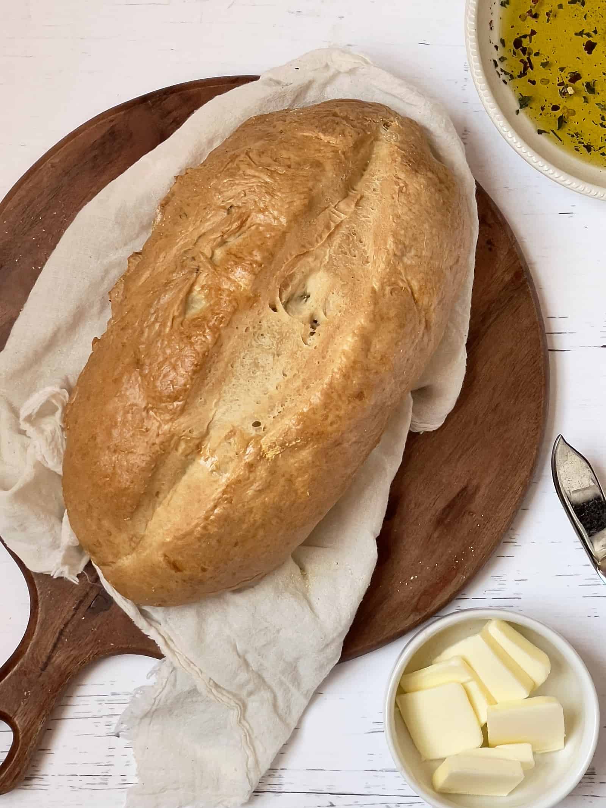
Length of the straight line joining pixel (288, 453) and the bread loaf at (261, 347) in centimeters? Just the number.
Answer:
5.7
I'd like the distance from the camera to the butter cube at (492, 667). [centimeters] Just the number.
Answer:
62.6
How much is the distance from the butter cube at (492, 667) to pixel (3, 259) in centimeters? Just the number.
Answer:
37.0
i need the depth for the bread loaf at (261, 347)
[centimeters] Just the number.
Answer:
56.9
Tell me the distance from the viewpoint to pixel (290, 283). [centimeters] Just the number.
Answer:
57.0
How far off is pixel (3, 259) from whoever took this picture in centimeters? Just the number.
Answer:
65.2
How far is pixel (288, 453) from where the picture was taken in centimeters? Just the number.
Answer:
56.8
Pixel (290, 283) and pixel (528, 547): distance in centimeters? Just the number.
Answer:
23.2
